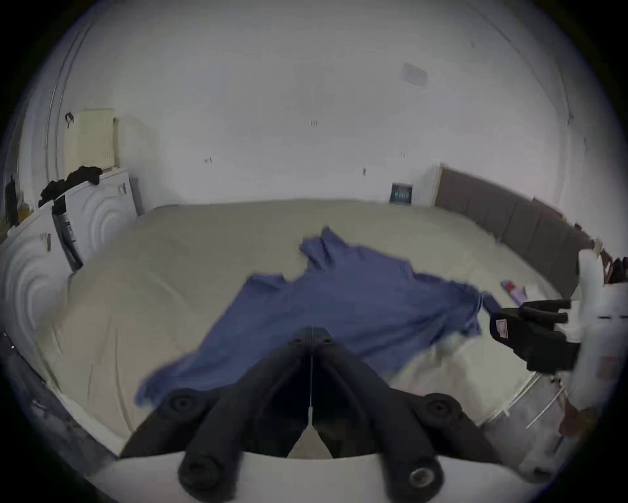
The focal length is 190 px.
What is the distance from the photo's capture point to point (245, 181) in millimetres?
1020

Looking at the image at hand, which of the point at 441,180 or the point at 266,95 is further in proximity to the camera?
the point at 441,180

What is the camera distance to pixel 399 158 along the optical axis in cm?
104.8

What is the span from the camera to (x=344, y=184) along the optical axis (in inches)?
43.65

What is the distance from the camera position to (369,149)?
1.009m

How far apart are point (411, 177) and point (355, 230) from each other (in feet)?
2.712

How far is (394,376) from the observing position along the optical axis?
0.209m

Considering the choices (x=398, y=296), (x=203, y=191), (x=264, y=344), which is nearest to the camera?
(x=264, y=344)

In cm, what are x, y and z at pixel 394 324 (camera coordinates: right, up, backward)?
(14.5, -13.1, -30.1)

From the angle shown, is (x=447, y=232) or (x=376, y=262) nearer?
(x=376, y=262)

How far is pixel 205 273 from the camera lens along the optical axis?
1.345ft

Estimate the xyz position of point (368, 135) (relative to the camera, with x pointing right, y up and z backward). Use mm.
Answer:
(331, 718, -961)

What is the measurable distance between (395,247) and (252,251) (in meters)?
0.451

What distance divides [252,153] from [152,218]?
0.680 m

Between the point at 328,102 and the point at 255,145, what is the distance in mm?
498

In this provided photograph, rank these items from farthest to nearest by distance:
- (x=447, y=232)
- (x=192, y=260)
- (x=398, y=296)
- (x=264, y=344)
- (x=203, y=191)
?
1. (x=203, y=191)
2. (x=447, y=232)
3. (x=192, y=260)
4. (x=398, y=296)
5. (x=264, y=344)

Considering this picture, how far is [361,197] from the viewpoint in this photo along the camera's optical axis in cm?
116.4

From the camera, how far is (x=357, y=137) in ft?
3.161

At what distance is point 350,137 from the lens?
96.1 centimetres

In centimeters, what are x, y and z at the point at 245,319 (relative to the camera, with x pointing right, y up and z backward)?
(-12.5, -12.2, -30.9)

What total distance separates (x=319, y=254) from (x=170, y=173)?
1165mm

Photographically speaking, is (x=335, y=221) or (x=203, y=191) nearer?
(x=335, y=221)

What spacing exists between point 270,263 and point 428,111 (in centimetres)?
140.7
